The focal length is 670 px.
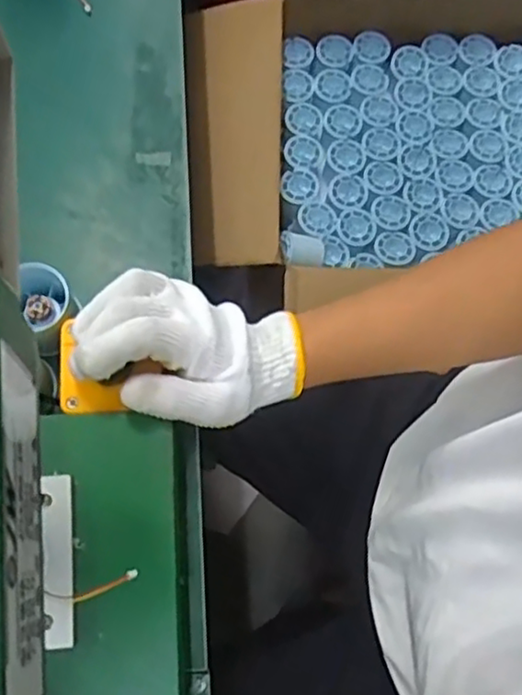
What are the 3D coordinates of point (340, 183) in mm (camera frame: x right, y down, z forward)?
(113, -237, 999)

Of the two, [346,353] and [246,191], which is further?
[246,191]

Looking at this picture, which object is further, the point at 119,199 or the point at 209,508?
the point at 209,508

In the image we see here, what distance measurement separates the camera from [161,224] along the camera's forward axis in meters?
0.540

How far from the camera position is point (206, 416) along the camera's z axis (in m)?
0.430

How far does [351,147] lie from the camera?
1022 mm

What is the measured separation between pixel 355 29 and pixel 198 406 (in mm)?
861

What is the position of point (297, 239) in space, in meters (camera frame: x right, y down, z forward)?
(0.048, -0.147, 0.937)

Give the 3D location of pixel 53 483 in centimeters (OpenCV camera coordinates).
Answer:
(-12.6, 8.3, 39.5)

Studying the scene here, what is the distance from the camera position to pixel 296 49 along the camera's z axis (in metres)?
1.071

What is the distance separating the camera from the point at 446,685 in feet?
1.443

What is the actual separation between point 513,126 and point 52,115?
755 mm

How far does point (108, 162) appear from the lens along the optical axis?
555 mm

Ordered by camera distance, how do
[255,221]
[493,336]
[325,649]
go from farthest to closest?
1. [255,221]
2. [325,649]
3. [493,336]

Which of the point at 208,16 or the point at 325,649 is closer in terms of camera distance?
the point at 325,649

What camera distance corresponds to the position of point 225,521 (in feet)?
3.907

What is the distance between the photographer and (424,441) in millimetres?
603

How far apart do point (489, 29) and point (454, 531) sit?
0.933 meters

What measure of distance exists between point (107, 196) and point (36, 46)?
156 mm

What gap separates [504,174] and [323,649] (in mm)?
731

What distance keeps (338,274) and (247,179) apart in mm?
196

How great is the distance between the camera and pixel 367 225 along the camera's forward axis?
97.7cm

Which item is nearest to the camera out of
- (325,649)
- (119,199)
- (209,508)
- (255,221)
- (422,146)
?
(119,199)
